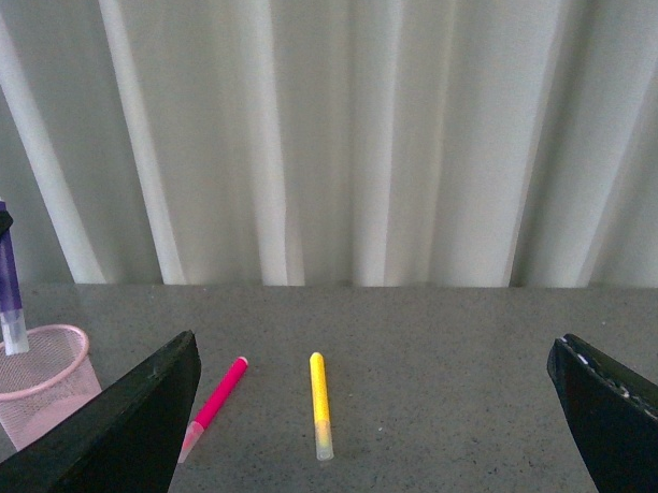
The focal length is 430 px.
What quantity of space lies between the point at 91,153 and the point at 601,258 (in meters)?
0.751

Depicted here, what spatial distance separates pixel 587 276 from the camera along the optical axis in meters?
0.629

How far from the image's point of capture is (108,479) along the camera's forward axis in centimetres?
6.7

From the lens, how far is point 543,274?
2.130 feet

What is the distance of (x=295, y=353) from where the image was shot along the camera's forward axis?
20.29 inches

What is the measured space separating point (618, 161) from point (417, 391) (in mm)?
381

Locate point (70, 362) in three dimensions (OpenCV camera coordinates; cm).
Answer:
(-25.3, 11.4, 41.6)

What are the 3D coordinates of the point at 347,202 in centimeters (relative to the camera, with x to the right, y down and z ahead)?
(2.7, -6.4, 62.2)

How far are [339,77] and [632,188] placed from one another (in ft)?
1.380

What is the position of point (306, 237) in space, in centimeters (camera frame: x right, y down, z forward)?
(-3.2, -1.2, 62.9)

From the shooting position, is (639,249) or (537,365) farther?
(639,249)

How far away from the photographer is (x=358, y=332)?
54.8cm

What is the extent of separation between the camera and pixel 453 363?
1.621 feet

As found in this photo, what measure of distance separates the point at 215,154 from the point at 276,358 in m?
0.290

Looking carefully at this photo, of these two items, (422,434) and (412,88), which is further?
(412,88)

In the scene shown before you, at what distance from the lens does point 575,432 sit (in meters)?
0.090

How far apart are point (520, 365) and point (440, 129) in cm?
31.2

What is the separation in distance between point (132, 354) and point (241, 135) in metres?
0.310

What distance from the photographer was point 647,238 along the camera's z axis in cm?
60.3

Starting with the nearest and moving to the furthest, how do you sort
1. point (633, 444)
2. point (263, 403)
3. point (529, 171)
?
point (633, 444) < point (263, 403) < point (529, 171)

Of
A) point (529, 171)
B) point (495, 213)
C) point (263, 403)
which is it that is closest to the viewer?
point (263, 403)

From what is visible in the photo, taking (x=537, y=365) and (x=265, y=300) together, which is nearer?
(x=537, y=365)

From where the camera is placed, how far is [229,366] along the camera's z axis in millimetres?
497
